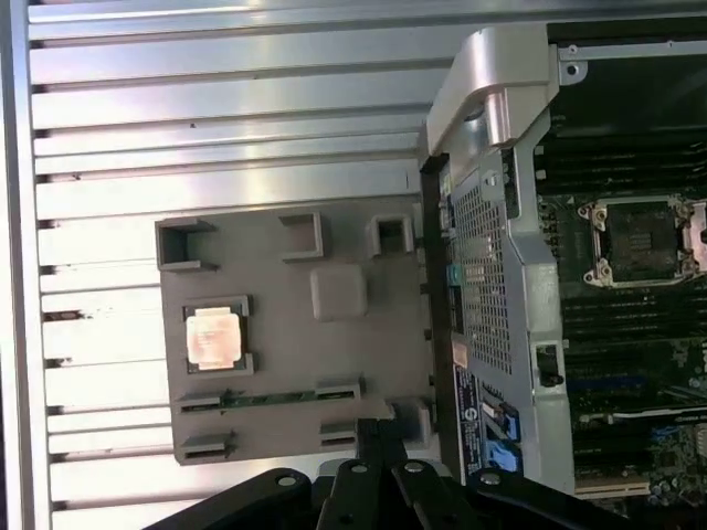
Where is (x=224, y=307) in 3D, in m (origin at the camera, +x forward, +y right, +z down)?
(0.354, -0.103, 0.029)

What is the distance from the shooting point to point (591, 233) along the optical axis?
0.36m

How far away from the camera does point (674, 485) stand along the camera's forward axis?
35.8 cm

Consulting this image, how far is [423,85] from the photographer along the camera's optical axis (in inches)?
15.14

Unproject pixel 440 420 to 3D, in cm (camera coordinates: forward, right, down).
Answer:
(36.2, 7.3, 12.3)

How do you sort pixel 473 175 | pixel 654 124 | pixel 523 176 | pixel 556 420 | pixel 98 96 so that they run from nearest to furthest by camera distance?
pixel 556 420
pixel 523 176
pixel 473 175
pixel 654 124
pixel 98 96

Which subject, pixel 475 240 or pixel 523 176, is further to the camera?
pixel 475 240

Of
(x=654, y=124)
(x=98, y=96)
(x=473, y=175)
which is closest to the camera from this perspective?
(x=473, y=175)

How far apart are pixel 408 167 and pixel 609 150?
0.557 ft

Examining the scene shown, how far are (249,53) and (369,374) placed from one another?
0.979 feet

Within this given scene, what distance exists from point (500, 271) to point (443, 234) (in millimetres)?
118

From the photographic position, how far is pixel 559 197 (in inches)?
14.39

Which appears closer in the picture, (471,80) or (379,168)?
(471,80)

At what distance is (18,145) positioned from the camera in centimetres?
37.4

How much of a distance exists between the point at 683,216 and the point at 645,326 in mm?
97

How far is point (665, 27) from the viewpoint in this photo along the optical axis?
0.22 meters

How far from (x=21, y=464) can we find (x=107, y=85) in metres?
0.33

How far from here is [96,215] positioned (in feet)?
1.23

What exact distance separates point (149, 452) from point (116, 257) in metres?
0.17

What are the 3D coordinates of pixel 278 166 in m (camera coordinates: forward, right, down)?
(0.380, -0.063, -0.091)

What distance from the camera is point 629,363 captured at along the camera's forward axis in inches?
14.20

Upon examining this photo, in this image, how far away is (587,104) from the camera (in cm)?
29.8

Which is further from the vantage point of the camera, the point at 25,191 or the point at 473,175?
the point at 25,191
